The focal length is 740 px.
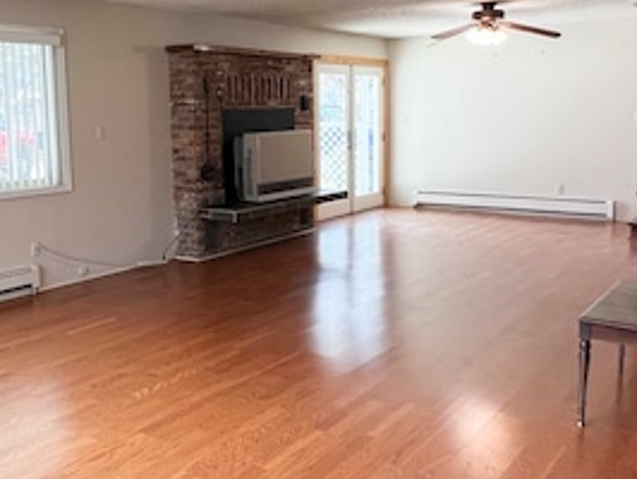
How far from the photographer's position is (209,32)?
664cm

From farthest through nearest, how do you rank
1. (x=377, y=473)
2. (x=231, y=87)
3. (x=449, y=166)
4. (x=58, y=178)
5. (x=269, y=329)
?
(x=449, y=166), (x=231, y=87), (x=58, y=178), (x=269, y=329), (x=377, y=473)

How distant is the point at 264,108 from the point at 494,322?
3400 millimetres

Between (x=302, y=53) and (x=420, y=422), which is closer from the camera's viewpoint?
(x=420, y=422)

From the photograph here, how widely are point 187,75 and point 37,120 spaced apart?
1433 mm

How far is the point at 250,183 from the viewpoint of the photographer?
674 centimetres

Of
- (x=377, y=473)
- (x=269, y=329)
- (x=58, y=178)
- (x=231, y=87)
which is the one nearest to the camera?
(x=377, y=473)

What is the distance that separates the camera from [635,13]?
772cm

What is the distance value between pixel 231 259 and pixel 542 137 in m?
4.24

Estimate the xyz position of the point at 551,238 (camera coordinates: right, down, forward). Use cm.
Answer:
(219, -4, 752)

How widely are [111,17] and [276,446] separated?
400cm

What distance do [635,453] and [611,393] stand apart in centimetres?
64

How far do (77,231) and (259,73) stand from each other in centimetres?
248

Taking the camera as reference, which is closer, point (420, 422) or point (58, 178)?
point (420, 422)

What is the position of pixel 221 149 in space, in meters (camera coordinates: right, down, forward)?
(-0.90, -0.82, 6.59)

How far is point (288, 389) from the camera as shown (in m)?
3.58

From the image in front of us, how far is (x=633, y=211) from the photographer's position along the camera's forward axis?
8472mm

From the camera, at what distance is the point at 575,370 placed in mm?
3942

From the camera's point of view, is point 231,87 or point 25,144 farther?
point 231,87

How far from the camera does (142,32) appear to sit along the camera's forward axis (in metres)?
5.94

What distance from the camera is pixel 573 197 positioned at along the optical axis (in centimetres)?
876

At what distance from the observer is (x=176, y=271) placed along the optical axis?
19.9 feet

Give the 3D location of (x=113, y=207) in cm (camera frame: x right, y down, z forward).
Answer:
(-169, -27, 588)
